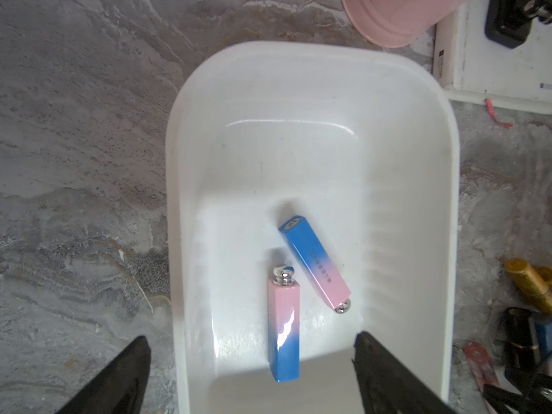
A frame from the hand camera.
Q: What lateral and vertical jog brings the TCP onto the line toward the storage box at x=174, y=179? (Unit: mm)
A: The planar move that aligns the end effector with the storage box is 35 millimetres to the left and 53 millimetres up.
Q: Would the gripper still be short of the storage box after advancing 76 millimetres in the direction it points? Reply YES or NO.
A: NO
